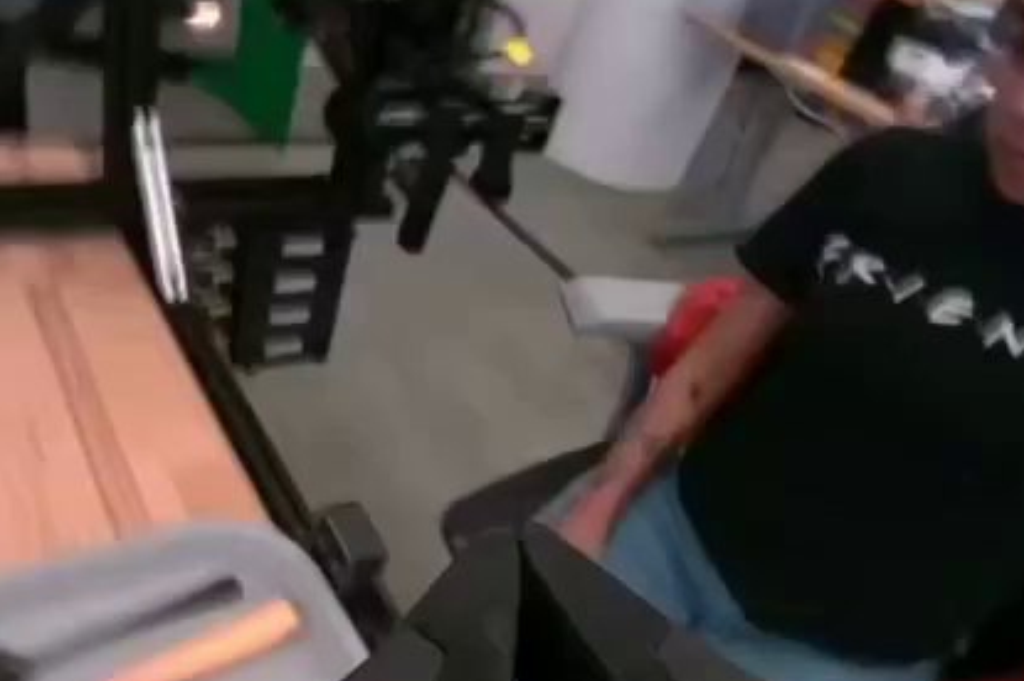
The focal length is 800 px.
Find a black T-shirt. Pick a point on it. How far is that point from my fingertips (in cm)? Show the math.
Where the fingertips would meet: pixel (510, 558), depth: about 11.0 cm
Black T-shirt: pixel (975, 396), depth: about 56.3 cm
Forward = object depth - fingertip depth = 56.3 - 11.0 = 45.3 cm
Right of the fingertips: about 37.3 cm
Down from the fingertips: about -3.6 cm
Distance = sqrt(forward^2 + right^2 + down^2) = sqrt(45.3^2 + 37.3^2 + (-3.6)^2) = 58.8 cm
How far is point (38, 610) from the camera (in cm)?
44.0
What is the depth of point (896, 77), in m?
2.717
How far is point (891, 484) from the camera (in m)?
0.615
